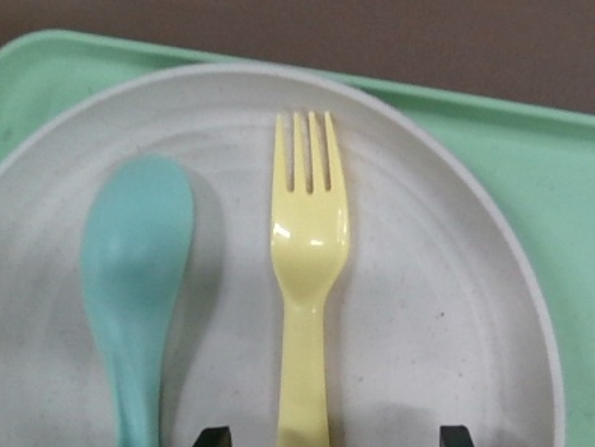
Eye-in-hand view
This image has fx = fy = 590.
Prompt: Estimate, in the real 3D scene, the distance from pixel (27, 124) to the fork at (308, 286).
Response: about 12.4 cm

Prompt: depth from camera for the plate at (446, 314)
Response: about 17.3 cm

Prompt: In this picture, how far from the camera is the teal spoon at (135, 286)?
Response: about 18.8 cm

